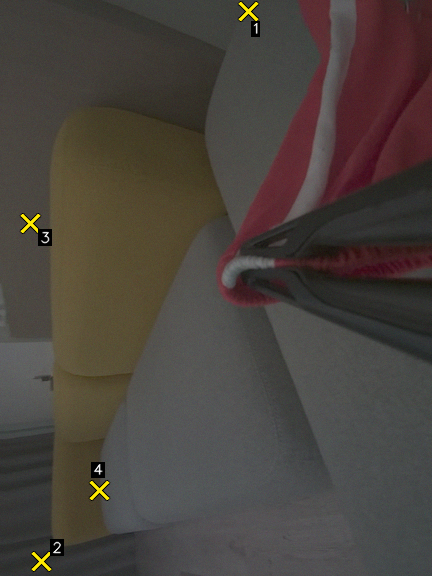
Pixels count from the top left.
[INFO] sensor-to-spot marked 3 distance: 105 centimeters
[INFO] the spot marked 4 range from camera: 224 centimeters
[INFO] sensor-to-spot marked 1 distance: 47 centimeters
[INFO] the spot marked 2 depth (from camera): 254 centimeters
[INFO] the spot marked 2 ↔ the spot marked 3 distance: 305 centimeters
